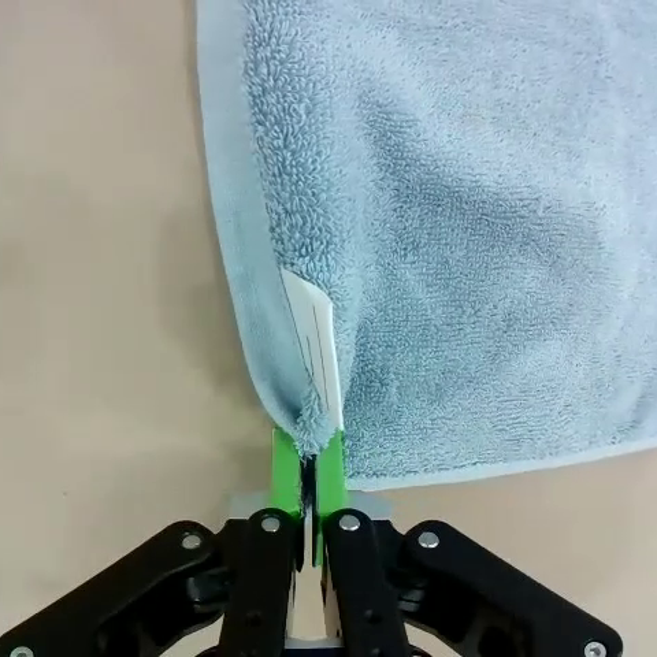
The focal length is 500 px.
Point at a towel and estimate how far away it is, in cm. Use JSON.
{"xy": [486, 177], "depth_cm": 12.9}
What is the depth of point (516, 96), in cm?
12.1
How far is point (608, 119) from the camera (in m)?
0.12
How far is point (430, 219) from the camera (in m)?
0.13
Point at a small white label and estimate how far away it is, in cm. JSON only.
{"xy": [310, 304], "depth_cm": 12.4}
